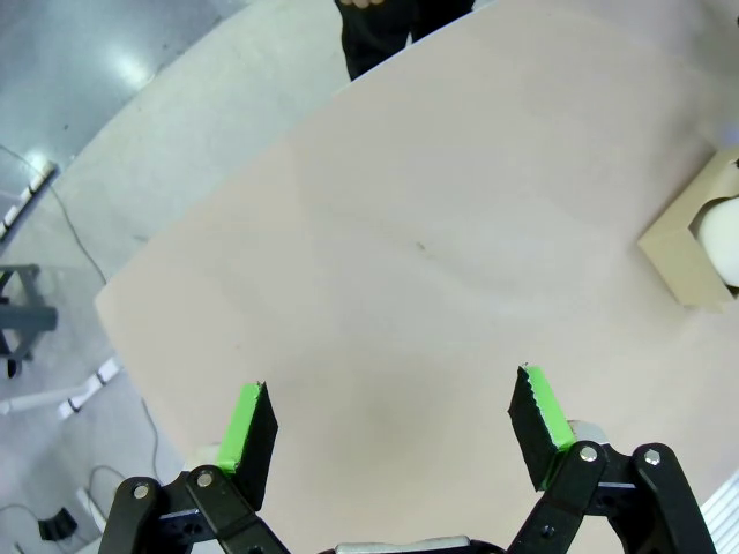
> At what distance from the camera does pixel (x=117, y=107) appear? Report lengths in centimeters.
150.6 centimetres
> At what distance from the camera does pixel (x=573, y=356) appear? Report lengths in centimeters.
34.9 centimetres
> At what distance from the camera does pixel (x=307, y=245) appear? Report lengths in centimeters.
38.7 centimetres
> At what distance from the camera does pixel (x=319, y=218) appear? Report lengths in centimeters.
38.7 centimetres
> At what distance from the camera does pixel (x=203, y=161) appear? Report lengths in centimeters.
143.0 centimetres
